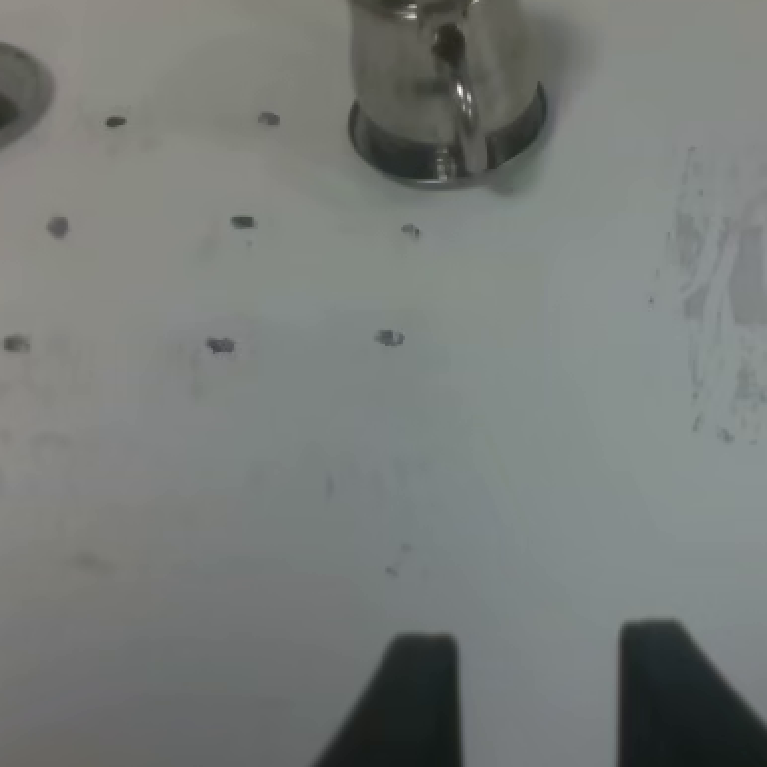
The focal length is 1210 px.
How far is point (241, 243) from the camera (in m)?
0.53
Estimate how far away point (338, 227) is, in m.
0.54
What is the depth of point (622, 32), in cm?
60.3
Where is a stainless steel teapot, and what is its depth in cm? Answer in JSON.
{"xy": [452, 102], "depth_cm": 50.2}
